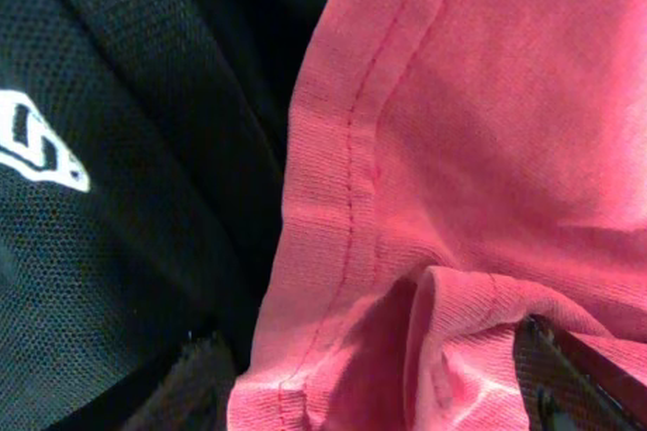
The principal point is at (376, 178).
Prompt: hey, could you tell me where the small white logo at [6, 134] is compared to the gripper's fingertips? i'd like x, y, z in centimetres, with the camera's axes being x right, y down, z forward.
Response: (-5.7, -4.0, -2.5)

